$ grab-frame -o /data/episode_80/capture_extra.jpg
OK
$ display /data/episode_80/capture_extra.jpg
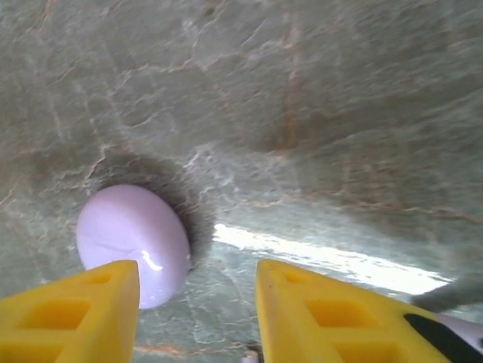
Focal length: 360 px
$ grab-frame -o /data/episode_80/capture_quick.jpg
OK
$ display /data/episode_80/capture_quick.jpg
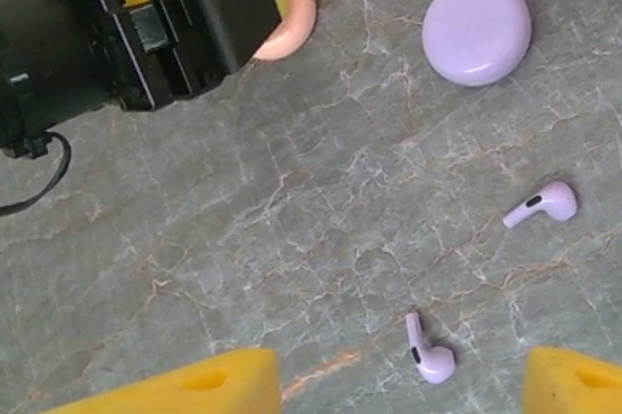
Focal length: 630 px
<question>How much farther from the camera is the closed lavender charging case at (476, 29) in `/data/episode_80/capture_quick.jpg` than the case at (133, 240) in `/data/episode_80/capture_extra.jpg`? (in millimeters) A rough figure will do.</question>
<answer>147</answer>
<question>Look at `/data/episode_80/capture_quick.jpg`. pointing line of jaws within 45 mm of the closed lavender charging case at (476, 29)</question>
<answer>yes</answer>
